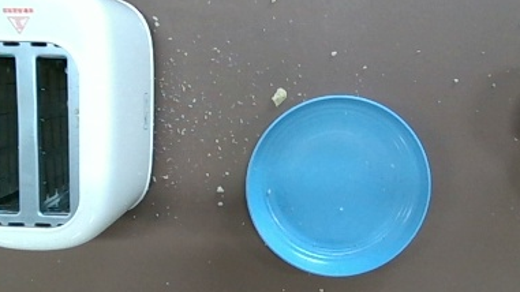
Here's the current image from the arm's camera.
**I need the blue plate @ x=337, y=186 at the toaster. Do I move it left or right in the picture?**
left

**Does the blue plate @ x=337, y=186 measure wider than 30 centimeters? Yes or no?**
no

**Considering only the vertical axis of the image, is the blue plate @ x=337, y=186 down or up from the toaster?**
down

